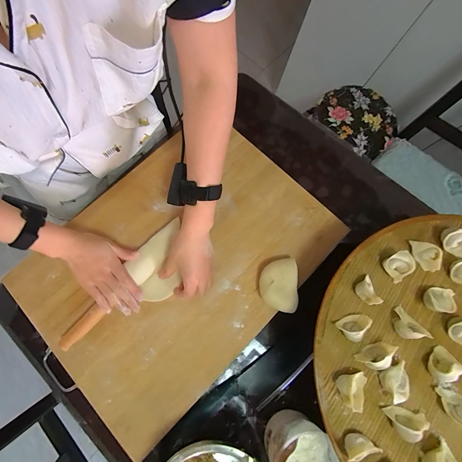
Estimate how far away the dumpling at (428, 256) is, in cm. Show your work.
Edges: (411, 253), (443, 253)
True span ≈ 4.8 cm
Span in pixels = 443 - 411 = 32 px
Focal length ≈ 250 px
Depth = focal length × true span / span in pixels = 250 × 4.8 / 32 = 37.5 cm
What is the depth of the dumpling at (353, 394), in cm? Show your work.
Edges: (357, 371), (357, 413)
True span ≈ 5.5 cm
Span in pixels = 413 - 371 = 42 px
Depth = focal length × true span / span in pixels = 250 × 5.5 / 42 = 32.7 cm
